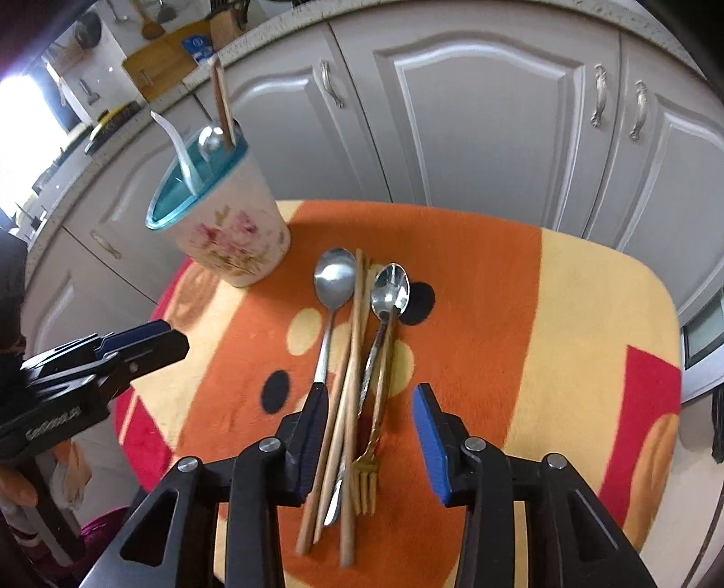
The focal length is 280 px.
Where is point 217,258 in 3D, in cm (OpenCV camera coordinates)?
(-13.3, -5.7, 22.3)

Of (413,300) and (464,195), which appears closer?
(413,300)

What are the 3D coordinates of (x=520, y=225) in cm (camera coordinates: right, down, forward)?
(13.8, -8.4, 21.0)

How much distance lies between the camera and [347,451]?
0.538 feet

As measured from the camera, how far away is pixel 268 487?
6.1cm

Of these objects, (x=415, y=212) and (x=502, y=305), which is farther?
(x=415, y=212)

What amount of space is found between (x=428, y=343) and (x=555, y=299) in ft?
0.34

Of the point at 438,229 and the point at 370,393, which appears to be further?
the point at 438,229

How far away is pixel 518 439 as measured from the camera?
14.2 centimetres

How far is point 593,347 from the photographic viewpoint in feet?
0.49

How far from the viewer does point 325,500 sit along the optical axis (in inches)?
6.04

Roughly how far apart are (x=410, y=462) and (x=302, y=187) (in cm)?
73.9

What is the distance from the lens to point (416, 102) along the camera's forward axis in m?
0.36

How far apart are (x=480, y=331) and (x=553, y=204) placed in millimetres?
428

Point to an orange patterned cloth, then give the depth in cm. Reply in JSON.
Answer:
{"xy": [497, 281], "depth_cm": 19.4}

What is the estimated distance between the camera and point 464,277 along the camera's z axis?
20.4 cm

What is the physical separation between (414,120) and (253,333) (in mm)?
443

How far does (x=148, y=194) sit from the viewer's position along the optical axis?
18.84 inches
